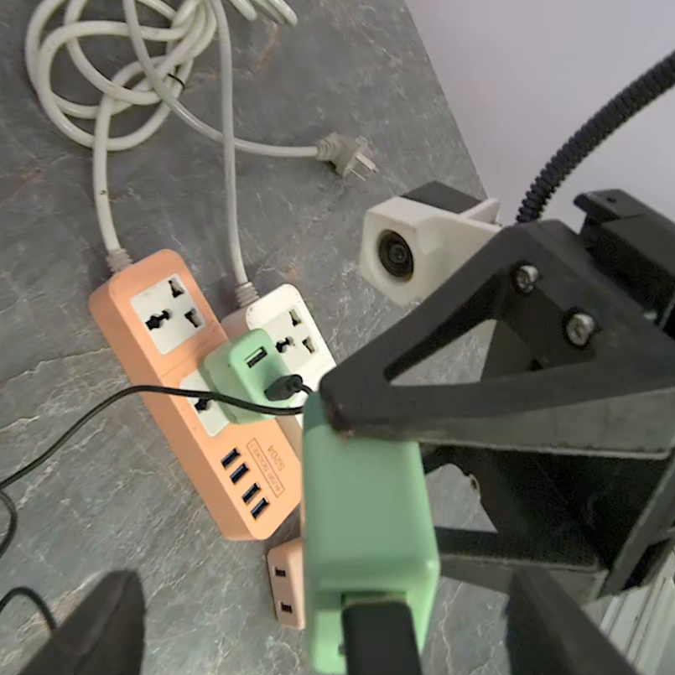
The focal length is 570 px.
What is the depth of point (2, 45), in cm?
32.9
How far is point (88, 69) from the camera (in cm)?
33.3
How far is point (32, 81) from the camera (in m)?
0.330
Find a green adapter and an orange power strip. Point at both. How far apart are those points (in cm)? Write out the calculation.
Green adapter: pixel (367, 510), depth ≈ 10.9 cm
Orange power strip: pixel (149, 307), depth ≈ 30.7 cm
Offset in the image plane ≈ 10.4 cm
Depth offset = 30.7 − 10.9 = 19.8 cm
Total distance = √(offset in the image plane² + depth offset²) = √(10.4² + 19.8²) = 22.4 cm
